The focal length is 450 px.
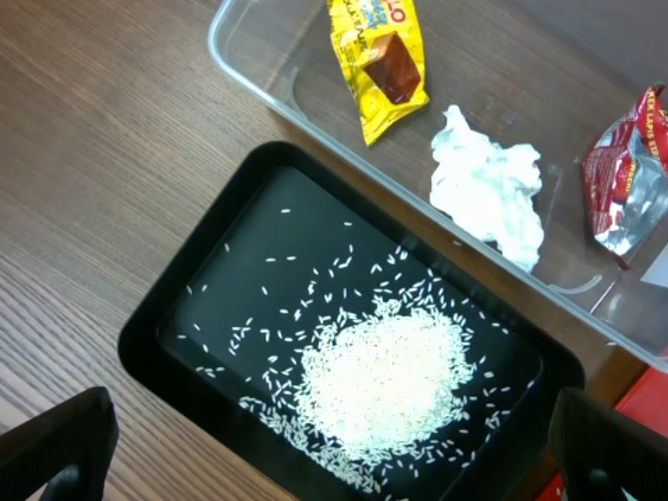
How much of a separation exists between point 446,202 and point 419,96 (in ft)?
0.249

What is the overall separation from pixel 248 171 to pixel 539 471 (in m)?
0.307

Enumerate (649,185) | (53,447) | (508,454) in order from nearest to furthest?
(53,447) → (649,185) → (508,454)

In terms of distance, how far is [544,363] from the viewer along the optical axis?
0.329m

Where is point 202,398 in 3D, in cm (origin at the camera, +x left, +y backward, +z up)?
(9.7, -33.5, -11.0)

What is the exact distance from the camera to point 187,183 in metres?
0.334

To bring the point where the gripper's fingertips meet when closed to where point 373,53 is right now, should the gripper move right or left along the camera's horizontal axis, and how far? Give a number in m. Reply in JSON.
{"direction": "right", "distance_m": 0.025}

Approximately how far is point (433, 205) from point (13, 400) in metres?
0.347

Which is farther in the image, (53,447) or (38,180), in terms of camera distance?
(38,180)

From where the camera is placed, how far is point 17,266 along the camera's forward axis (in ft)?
1.115

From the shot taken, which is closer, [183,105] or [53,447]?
[53,447]

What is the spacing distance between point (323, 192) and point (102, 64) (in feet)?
0.623

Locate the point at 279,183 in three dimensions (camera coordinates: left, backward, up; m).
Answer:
(0.040, -0.331, 0.049)

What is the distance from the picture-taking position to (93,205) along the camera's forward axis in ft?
1.105

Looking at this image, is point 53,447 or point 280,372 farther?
point 280,372

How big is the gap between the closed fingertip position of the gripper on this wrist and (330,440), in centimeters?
26.5

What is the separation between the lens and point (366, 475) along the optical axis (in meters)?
0.337

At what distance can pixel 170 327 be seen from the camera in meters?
0.337

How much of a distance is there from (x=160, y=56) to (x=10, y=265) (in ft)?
0.634

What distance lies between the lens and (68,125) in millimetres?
336

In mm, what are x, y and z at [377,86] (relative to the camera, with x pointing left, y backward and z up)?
(-29, -298, 108)

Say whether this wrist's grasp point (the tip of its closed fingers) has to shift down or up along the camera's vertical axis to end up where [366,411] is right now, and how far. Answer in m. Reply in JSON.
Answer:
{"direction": "down", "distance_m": 0.085}

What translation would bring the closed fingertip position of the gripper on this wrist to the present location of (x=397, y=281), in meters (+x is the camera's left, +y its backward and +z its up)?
(-0.046, -0.234, 0.011)

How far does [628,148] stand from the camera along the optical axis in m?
0.278

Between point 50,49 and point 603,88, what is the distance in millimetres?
408

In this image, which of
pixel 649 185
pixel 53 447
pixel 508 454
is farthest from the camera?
pixel 508 454

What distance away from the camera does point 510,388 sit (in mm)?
331
